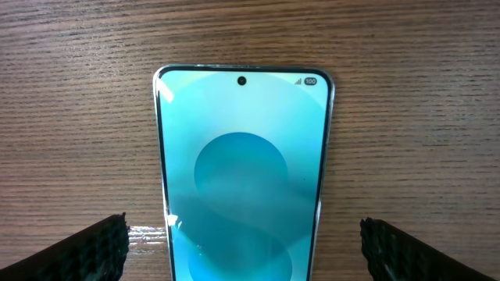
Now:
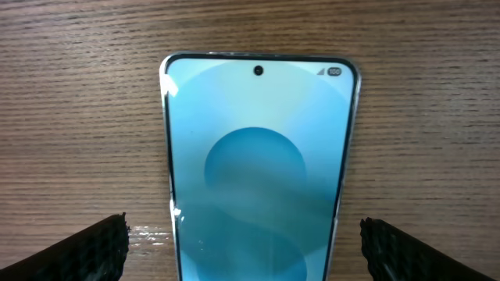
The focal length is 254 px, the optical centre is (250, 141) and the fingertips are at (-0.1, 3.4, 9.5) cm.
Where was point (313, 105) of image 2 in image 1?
[292, 112]
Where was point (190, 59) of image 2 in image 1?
[180, 71]
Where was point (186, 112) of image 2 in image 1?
[177, 118]
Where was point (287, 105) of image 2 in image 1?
[269, 112]
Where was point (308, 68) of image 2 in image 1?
[287, 78]
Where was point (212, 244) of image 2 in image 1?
[204, 242]
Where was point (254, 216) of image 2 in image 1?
[242, 215]
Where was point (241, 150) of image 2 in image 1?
[228, 153]
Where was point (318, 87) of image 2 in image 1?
[296, 95]
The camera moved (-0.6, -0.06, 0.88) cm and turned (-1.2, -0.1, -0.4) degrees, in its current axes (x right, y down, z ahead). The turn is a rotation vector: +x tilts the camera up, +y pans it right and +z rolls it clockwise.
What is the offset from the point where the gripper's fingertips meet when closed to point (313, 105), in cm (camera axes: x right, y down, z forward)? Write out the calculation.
In image 1: (292, 112)
Lens distortion: small
With the camera's turn undone = (292, 112) rotated by (1.2, 0.1, 0.4) degrees = (293, 107)
Disparity in x = 293 - 313 = -20 px
Pixels from centre = 293 - 250 = 43 px
Depth = (focal length * move right - pixels from centre * move ahead) / disparity = (254 * (-0.6) - 43 * 0.88) / (-20) = (-152.4 - 37.84) / (-20) = -190.24 / (-20) = 9.5 cm
Right of the camera = (x - centre x) * depth / focal length = (313 - 250) * 9.5 / 254 = 2.4 cm
Down from the camera = (y - centre y) * depth / focal length = (105 - 141) * 9.5 / 254 = -1.3 cm
Offset = (right, down, depth) - fingertips = (2.4, -1.3, 9.5) - (-0.1, 3.4, 9.5) = (2.5, -4.7, 0.0) cm
Between the fingers? no
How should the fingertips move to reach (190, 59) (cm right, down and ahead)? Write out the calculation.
In image 1: (180, 71)
Lens distortion: small
With the camera's turn undone = (180, 71) rotated by (1.2, 0.1, 0.4) degrees = (181, 65)
Disparity in x = 181 - 190 = -9 px, too small to triangulate
Depth ~ 9.2 cm
Right of the camera = (x - centre x) * depth / focal length = (190 - 250) * 9.2 / 254 = -2.2 cm
Down from the camera = (y - centre y) * depth / focal length = (59 - 141) * 9.2 / 254 = -3.0 cm
Offset = (right, down, depth) - fingertips = (-2.2, -3.0, 9.2) - (-0.1, 3.4, 9.5) = (-2.1, -6.4, -0.3) cm
Between the fingers? no
